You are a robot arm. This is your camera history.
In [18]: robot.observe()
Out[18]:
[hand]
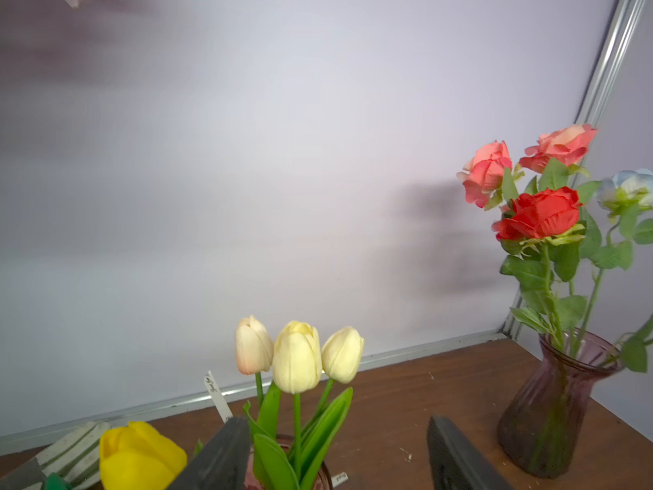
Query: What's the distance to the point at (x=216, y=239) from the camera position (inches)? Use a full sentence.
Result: Looking through the camera, the point at (x=216, y=239) is about 17.7 in away.
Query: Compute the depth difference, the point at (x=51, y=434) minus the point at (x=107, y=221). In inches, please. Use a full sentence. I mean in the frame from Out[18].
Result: The depth of the point at (x=51, y=434) minus the depth of the point at (x=107, y=221) comes out to 2.6 in.
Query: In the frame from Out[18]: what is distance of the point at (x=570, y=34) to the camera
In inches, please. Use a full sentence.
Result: The point at (x=570, y=34) has a depth from the camera of 20.0 in.
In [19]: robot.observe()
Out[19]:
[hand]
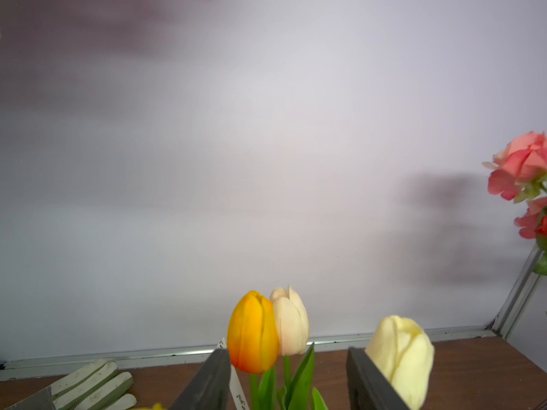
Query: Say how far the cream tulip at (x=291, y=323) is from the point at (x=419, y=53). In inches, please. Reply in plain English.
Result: Straight-line distance, the cream tulip at (x=291, y=323) to the point at (x=419, y=53): 16.8 in.
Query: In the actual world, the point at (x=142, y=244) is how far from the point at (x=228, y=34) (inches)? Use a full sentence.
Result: The point at (x=142, y=244) and the point at (x=228, y=34) are 13.1 in apart.
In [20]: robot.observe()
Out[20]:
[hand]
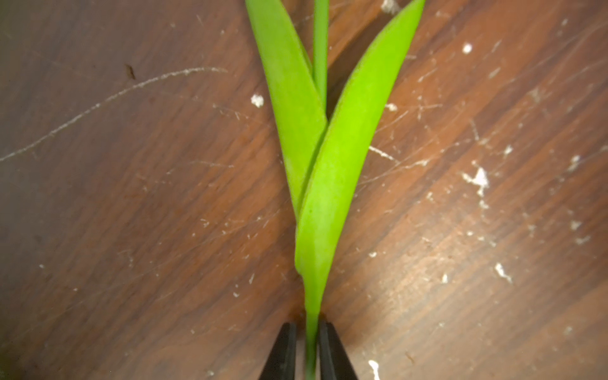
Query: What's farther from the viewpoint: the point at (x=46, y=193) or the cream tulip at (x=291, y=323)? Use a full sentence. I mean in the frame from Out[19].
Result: Between the point at (x=46, y=193) and the cream tulip at (x=291, y=323), the object deeper in the scene is the point at (x=46, y=193).
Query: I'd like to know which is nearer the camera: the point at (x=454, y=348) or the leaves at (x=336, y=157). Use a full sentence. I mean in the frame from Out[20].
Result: Checking the point at (x=454, y=348) against the leaves at (x=336, y=157), the one with less depth is the leaves at (x=336, y=157).
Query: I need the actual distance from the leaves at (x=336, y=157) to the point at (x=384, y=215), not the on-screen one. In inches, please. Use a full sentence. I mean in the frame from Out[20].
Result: The distance of the leaves at (x=336, y=157) from the point at (x=384, y=215) is about 1.3 in.
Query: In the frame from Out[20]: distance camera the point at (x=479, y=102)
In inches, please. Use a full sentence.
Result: Relative to the camera, the point at (x=479, y=102) sits at a depth of 3.2 in.
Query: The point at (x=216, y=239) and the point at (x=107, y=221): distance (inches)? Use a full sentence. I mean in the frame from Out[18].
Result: The real-world distance between the point at (x=216, y=239) and the point at (x=107, y=221) is approximately 5.6 in.
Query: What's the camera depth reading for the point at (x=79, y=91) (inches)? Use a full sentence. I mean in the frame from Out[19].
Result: Along the camera's viewing axis, the point at (x=79, y=91) is 13.1 in out.
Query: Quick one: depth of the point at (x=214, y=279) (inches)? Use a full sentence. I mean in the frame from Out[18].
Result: The scene depth at the point at (x=214, y=279) is 18.6 in.
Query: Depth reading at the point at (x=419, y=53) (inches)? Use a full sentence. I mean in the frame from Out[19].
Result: The distance between the lens and the point at (x=419, y=53) is 14.5 in.
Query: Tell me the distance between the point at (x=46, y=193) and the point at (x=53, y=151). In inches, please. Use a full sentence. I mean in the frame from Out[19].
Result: Measured in 3D, the distance from the point at (x=46, y=193) to the point at (x=53, y=151) is 2.5 in.
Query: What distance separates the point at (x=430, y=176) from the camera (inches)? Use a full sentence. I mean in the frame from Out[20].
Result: The image puts the point at (x=430, y=176) at a depth of 3.4 in.
